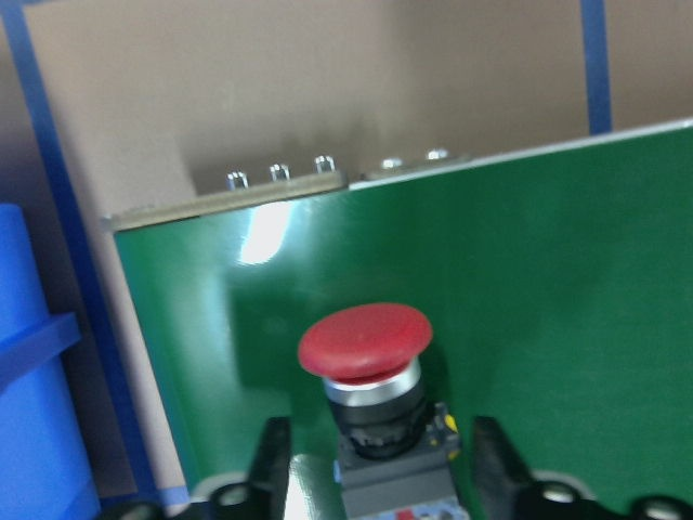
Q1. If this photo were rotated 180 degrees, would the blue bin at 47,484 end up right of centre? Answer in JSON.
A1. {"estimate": "yes"}

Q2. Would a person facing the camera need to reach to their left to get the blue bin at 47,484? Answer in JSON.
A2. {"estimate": "no"}

